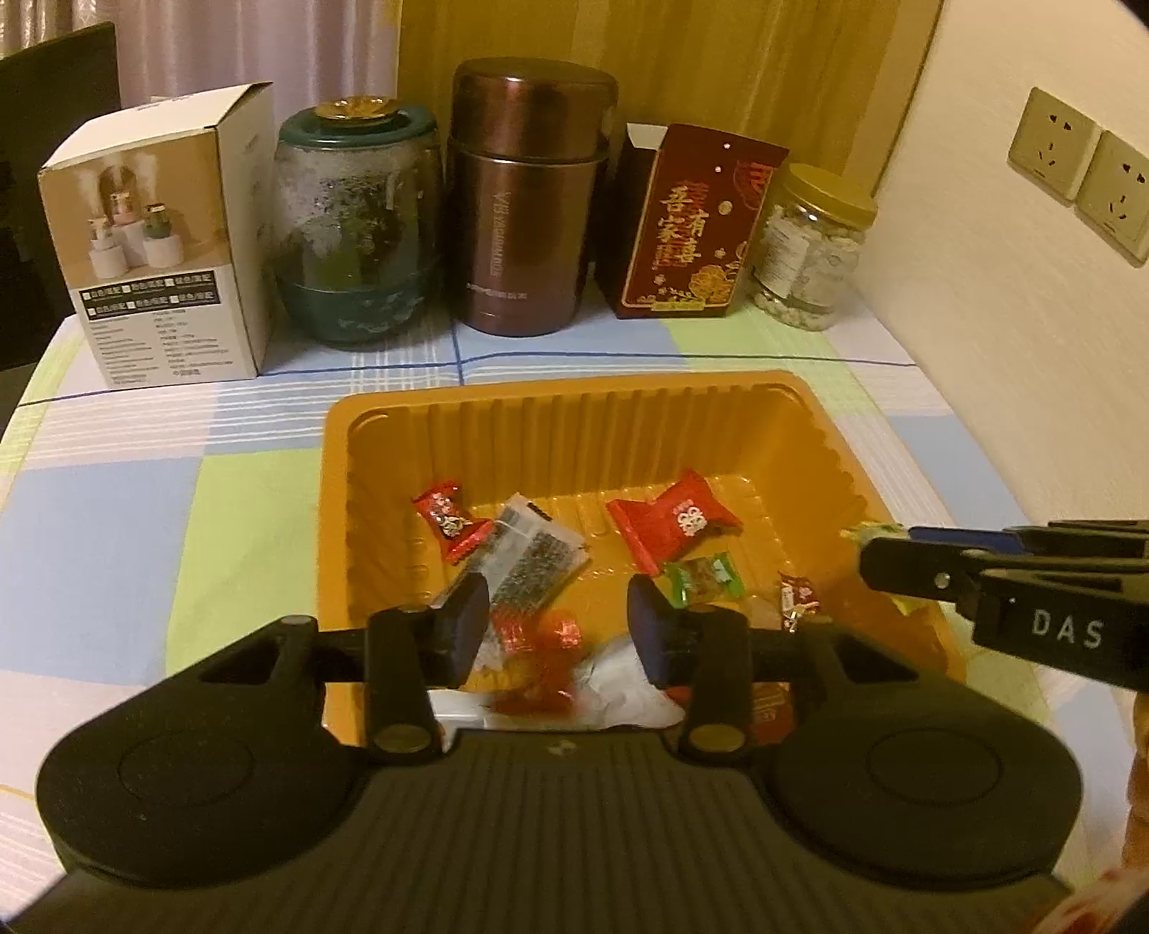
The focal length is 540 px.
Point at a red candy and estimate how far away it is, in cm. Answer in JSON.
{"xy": [660, 530], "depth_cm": 27.4}
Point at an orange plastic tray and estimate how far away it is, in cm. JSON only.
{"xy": [572, 445], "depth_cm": 28.5}
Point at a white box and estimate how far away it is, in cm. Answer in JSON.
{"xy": [169, 293], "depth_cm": 25.7}
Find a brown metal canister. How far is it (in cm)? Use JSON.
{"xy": [528, 141], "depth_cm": 28.9}
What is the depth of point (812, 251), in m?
0.407
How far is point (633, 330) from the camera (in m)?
0.418
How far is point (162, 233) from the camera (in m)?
0.226
